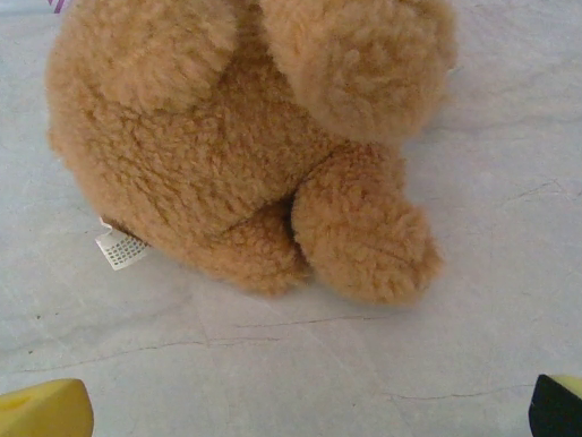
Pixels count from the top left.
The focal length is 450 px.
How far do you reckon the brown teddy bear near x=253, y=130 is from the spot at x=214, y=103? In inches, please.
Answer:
0.7 inches
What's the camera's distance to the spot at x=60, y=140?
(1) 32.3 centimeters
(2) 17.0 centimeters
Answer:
(2) 17.0 centimeters
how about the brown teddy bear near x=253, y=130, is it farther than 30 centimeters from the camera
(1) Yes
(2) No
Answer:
(2) No
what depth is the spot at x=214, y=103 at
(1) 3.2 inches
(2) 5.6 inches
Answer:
(2) 5.6 inches
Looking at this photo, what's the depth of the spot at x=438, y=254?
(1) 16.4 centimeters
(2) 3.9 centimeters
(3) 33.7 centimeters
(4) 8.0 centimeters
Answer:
(1) 16.4 centimeters
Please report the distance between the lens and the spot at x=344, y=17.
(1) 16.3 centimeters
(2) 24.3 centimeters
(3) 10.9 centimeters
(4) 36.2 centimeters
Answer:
(3) 10.9 centimeters
